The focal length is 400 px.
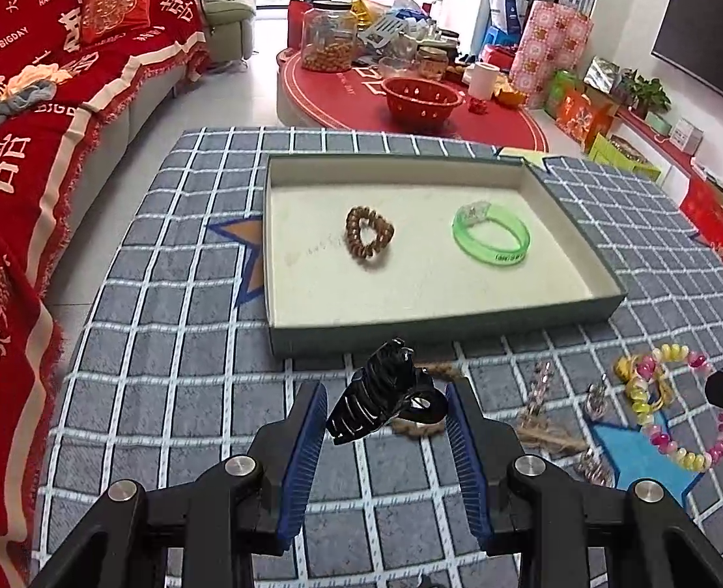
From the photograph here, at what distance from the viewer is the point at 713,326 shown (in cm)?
32.2

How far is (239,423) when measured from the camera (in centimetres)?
22.5

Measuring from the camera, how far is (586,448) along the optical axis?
0.23 meters

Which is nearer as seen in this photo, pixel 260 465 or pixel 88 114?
pixel 260 465

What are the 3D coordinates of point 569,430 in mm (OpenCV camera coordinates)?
(141, 94, 237)

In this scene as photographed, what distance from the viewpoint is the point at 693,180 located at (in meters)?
1.26

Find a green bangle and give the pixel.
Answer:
(491, 235)

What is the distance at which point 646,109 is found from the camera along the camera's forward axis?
1.79 meters

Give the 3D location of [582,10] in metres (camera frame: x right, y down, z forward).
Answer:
(1.478, -1.940, 1.930)

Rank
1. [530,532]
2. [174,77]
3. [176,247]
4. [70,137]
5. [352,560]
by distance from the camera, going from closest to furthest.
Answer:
1. [530,532]
2. [352,560]
3. [176,247]
4. [70,137]
5. [174,77]

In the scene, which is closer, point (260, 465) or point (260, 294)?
point (260, 465)

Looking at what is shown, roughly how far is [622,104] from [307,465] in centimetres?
275.3

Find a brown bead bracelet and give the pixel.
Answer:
[369,235]

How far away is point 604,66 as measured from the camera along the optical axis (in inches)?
79.81

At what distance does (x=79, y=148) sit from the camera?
2.615 ft

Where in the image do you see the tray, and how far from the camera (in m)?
(434, 330), 0.262 m

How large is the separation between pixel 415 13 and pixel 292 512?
1525 mm

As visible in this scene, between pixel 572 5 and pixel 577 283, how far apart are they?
2922 millimetres

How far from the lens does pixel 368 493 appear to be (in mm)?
204

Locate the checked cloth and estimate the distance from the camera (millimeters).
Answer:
(174, 375), 241 millimeters

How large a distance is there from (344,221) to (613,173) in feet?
1.57
